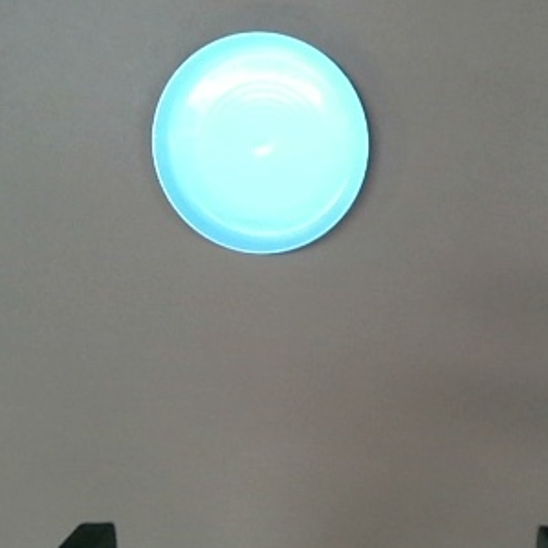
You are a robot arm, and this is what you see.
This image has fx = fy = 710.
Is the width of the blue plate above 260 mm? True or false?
False
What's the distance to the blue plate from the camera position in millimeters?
I'd say 613 mm.
